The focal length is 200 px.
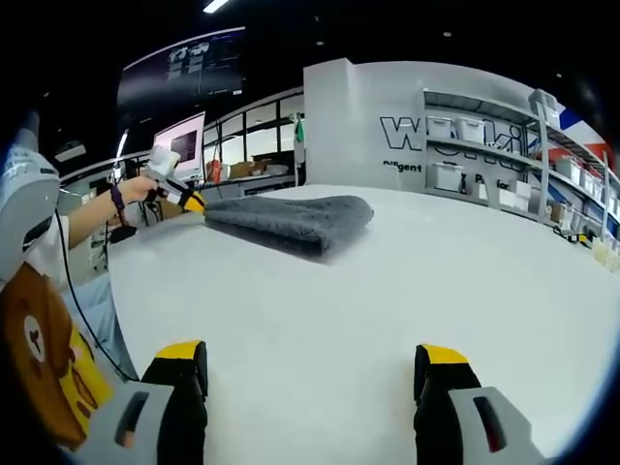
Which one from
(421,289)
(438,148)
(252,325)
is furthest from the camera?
(438,148)

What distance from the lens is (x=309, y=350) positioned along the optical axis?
0.133 m

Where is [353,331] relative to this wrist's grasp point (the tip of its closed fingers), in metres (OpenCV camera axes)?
(0.021, 0.010, 0.021)

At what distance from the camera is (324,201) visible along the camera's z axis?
1.310 ft

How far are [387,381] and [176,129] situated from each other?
951mm

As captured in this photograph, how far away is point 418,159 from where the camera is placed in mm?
2078

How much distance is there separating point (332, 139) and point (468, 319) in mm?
2880

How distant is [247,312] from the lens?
17.3 centimetres

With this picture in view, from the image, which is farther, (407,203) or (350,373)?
(407,203)

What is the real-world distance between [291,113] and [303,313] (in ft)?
13.470

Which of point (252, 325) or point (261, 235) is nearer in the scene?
point (252, 325)

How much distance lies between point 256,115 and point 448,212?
4.486m

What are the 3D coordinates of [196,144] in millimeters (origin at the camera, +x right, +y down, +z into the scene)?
(-423, -378, 589)

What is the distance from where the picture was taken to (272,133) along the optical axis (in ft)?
11.968

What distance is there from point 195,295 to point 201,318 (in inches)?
1.68

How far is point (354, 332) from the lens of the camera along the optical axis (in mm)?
147

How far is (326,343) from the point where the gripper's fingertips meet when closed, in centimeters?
1.9

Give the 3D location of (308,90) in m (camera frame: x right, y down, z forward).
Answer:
(-0.050, -2.368, 2.397)

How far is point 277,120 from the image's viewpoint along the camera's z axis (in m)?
3.487

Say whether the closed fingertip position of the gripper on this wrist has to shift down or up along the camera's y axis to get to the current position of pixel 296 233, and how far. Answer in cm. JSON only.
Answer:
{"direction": "up", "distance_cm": 7.5}

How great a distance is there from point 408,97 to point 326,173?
160.8cm

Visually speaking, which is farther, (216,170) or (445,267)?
(216,170)

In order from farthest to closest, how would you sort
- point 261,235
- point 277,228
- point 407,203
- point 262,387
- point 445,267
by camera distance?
point 407,203 → point 261,235 → point 277,228 → point 445,267 → point 262,387

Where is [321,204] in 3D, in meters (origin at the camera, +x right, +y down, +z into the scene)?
(0.018, -0.084, 0.391)

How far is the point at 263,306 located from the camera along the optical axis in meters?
0.181

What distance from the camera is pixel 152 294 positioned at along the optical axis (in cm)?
18.8

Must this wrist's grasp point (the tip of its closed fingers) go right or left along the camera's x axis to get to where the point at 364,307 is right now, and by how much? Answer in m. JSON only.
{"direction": "right", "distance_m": 0.036}
